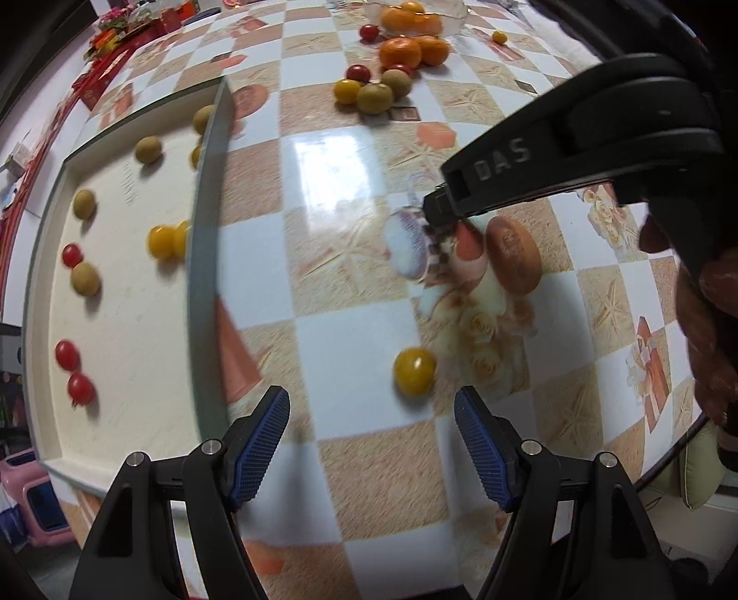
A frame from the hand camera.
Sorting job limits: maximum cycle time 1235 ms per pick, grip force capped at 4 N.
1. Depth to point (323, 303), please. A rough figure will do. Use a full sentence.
Looking through the camera, point (323, 303) is about 0.15 metres away.
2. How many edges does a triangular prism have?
A triangular prism has nine edges.
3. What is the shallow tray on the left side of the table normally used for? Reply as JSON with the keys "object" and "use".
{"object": "tray", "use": "holding or carrying items"}
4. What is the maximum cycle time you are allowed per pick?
The maximum cycle time is 1235 ms per pick.
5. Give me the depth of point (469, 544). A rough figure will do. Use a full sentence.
Point (469, 544) sits 0.13 metres from the camera.
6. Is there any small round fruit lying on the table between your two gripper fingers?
Yes, there is one.
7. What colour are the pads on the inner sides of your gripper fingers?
The pads are blue.
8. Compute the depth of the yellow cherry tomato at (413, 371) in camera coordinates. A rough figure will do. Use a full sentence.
The z-distance from the camera to the yellow cherry tomato at (413, 371) is 0.13 metres.
